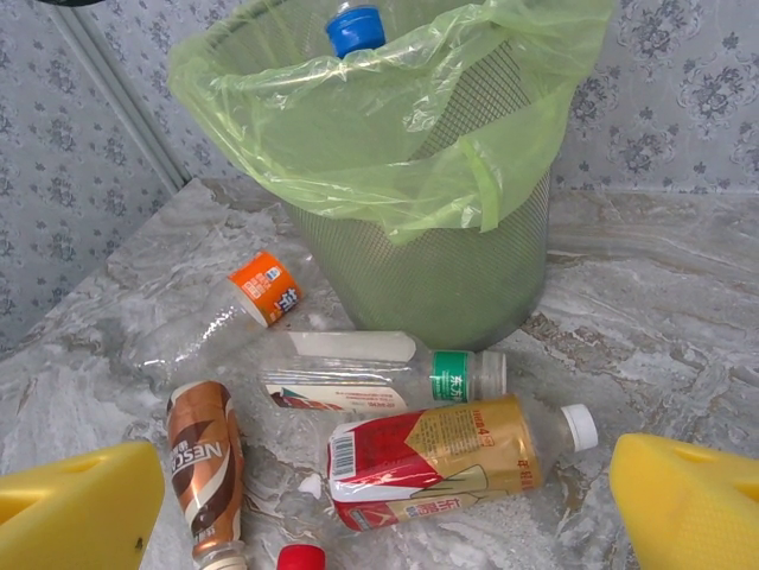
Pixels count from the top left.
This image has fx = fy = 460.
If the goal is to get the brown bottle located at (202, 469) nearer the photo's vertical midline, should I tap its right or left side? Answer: Left.
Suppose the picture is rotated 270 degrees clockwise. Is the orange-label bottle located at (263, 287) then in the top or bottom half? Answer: Bottom.
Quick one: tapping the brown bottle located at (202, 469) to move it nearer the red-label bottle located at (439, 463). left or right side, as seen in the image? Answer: Left.
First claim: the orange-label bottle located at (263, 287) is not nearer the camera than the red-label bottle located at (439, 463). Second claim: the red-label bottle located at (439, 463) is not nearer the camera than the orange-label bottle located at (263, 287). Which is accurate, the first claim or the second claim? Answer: The first claim.
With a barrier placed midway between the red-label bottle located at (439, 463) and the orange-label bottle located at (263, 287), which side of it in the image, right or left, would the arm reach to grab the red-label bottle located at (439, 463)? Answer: Right.
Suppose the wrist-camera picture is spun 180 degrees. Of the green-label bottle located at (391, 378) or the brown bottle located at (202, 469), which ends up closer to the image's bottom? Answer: The green-label bottle.
